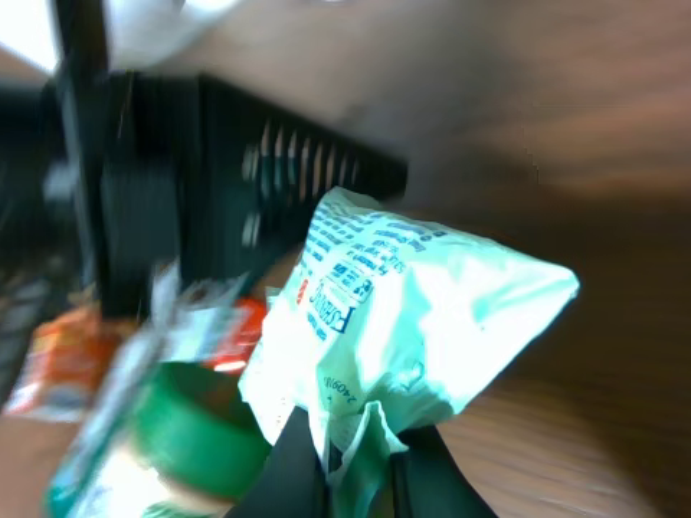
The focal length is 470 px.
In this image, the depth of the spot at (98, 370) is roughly 38.7 centimeters.
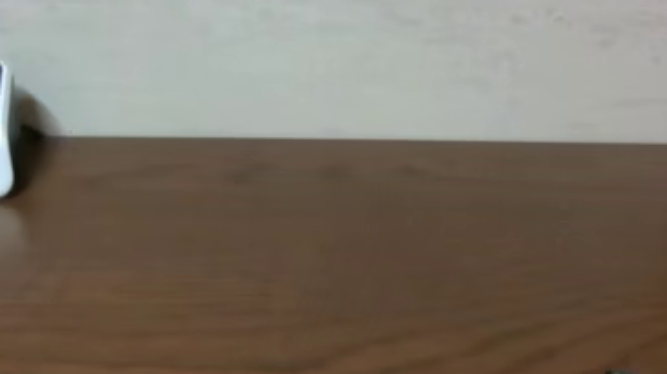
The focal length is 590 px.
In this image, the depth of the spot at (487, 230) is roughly 48.1 centimeters.
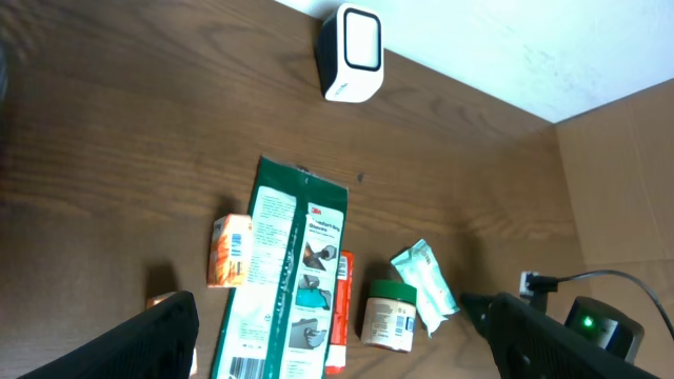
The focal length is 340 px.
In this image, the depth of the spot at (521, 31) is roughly 62.7 centimeters.
